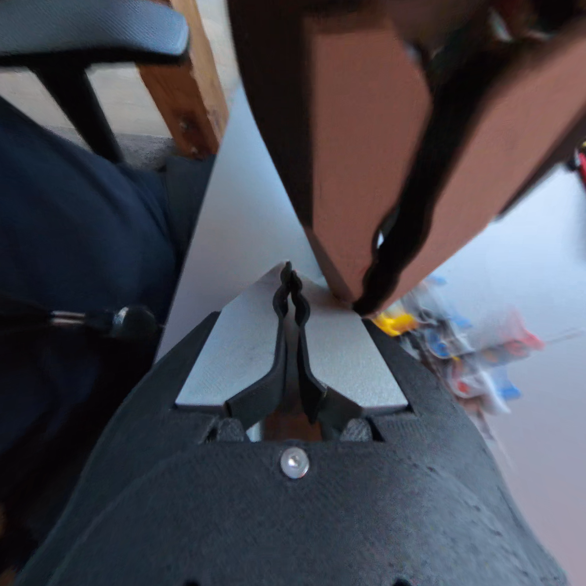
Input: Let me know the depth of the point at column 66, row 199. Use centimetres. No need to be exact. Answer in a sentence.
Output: Its depth is about 18 centimetres.
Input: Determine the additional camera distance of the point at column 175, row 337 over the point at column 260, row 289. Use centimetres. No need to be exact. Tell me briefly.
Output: Estimated 4 centimetres.
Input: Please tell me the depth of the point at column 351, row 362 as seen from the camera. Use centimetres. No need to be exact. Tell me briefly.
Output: Roughly 8 centimetres from the viewpoint.
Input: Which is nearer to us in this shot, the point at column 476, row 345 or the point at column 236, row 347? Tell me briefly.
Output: The point at column 236, row 347.
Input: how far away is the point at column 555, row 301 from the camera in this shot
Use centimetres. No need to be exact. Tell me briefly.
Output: Looks like 16 centimetres.
